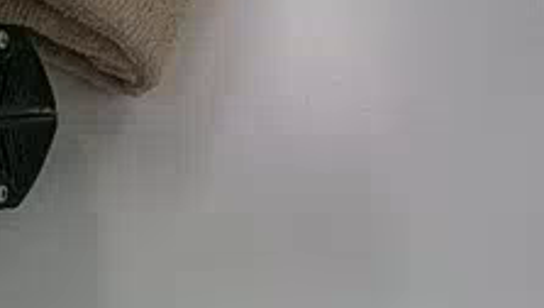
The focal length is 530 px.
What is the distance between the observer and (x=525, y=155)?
0.984ft

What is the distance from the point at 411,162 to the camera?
0.869 ft

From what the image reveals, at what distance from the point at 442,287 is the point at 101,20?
18.1cm

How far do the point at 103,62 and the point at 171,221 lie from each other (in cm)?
6.9

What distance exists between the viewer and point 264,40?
26.1 cm

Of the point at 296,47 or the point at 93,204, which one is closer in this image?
the point at 93,204

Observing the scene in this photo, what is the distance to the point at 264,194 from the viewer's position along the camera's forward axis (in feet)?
0.735

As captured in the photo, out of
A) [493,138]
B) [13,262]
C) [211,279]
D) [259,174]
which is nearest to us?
[13,262]

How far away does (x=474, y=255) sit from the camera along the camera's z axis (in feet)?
0.840

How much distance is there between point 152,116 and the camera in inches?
8.56

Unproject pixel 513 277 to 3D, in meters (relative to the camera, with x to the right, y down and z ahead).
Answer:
(0.112, 0.057, 0.260)

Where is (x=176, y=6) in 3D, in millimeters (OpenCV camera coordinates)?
(-40, -62, 216)

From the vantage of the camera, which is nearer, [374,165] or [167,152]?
[167,152]

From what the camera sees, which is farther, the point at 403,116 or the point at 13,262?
the point at 403,116

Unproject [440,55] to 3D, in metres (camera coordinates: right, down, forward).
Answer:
(0.096, -0.057, 0.308)

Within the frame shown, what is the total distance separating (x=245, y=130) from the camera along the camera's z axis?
233 millimetres

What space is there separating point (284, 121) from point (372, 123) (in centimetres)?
4.9

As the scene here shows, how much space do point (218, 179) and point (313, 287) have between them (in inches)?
2.24

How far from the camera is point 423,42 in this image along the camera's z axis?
30.8 centimetres

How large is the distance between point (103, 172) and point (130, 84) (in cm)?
3.9

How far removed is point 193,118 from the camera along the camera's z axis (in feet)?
0.738

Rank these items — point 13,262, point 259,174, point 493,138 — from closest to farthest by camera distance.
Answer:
point 13,262
point 259,174
point 493,138
